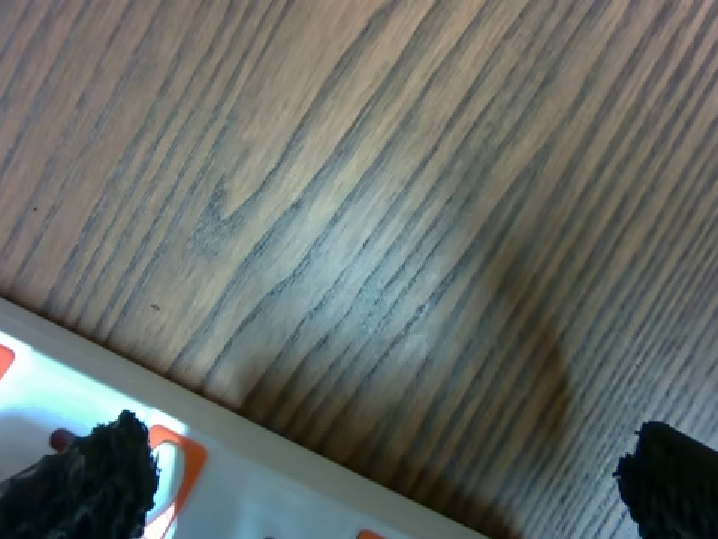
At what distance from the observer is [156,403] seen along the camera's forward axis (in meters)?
0.123

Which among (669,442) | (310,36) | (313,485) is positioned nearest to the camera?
(669,442)

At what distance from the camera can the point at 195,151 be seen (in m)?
0.139

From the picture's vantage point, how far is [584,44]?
0.385 feet

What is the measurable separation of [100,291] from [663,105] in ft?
0.520

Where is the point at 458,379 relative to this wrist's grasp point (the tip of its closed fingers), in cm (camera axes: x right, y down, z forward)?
(1.7, -0.6, 2.8)

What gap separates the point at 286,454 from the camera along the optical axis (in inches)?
4.74

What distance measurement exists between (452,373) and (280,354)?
46 mm

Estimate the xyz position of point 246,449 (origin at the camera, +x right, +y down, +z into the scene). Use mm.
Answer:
(-26, 42, 117)

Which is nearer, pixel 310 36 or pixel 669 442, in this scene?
pixel 669 442

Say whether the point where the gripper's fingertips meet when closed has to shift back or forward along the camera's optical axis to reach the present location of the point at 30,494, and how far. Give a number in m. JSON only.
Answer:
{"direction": "back", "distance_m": 0.027}

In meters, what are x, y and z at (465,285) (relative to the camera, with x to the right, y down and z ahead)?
(0.027, 0.004, 0.122)

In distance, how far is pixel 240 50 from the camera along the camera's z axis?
137 mm

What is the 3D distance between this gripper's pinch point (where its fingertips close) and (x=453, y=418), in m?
0.032

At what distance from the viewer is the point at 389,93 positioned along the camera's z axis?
5.03 inches

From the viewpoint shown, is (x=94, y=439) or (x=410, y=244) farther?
(x=410, y=244)

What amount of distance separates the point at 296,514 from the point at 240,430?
0.086 feet

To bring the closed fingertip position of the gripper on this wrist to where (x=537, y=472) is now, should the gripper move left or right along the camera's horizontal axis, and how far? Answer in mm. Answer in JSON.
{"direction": "right", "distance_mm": 37}

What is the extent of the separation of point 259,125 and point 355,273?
49mm

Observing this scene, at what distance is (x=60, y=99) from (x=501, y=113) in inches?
4.96

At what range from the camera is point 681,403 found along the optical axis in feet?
0.365

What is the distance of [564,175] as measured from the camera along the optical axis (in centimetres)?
11.8

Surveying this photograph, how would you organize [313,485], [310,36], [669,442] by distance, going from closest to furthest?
[669,442] < [313,485] < [310,36]

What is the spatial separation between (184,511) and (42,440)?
3.7 cm

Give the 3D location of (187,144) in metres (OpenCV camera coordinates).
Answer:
(-0.047, -0.035, 0.140)

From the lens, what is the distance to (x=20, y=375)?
12.4 cm
